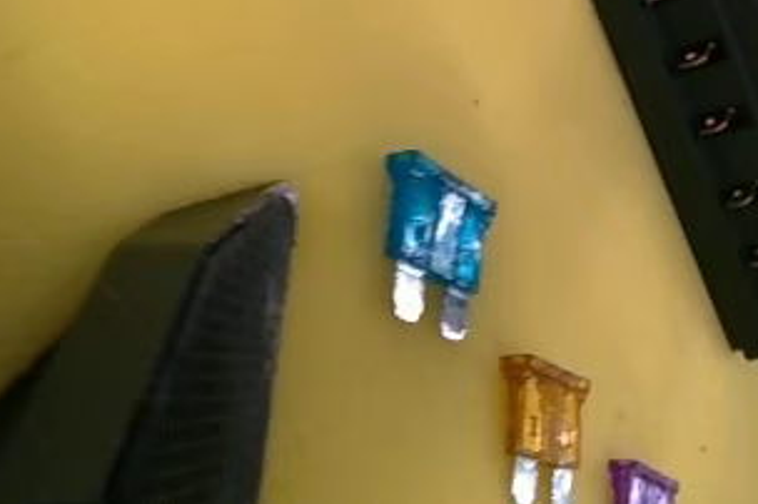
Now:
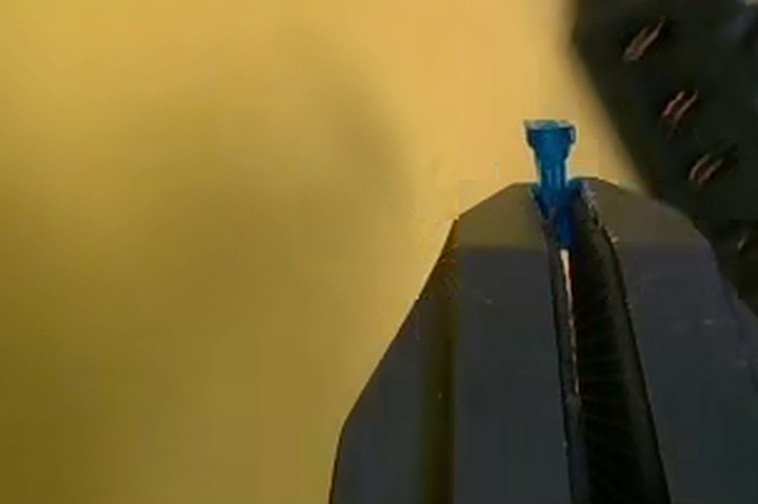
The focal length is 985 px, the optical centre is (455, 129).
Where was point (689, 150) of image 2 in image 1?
[700, 106]
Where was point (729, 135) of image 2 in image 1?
[744, 91]
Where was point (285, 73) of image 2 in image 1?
out of view
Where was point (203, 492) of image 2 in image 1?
hidden
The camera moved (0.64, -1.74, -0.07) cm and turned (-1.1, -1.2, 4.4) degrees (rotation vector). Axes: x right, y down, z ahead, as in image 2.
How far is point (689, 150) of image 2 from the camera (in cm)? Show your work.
Same point in image 1: (700, 106)
Lens distortion: small
Without the rotation = (700, 106) rotated by (1.1, 1.2, -4.4) degrees = (719, 67)
Shift in y = 67 - 150 = -83 px
Pixels from centre = 67 - 129 = -62 px
Depth = (focal length · move down - pixels from centre · move ahead) / shift = (985 · (-1.74) - (-62) · (-0.07)) / (-83) = (-1713.9 - 4.34) / (-83) = -1718.24 / (-83) = 20.7 cm
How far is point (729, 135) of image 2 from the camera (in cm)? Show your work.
Same point in image 1: (744, 91)
Lens distortion: small
Without the rotation = (744, 91) rotated by (1.1, 1.2, -4.4) degrees = (762, 49)
Shift in y = 49 - 135 = -86 px
Pixels from centre = 49 - 129 = -80 px
Depth = (focal length · move down - pixels from centre · move ahead) / shift = (985 · (-1.74) - (-80) · (-0.07)) / (-86) = (-1713.9 - 5.6) / (-86) = -1719.5 / (-86) = 20.0 cm
